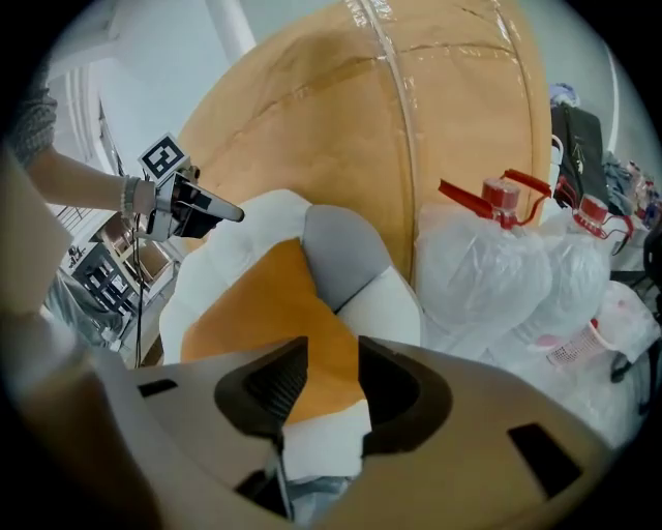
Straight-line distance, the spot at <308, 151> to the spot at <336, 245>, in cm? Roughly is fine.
29cm.
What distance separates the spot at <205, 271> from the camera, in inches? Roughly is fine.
20in.
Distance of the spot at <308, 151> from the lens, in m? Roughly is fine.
0.39m.
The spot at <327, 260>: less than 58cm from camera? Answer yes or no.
Yes.
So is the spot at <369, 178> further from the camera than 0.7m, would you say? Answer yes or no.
No.
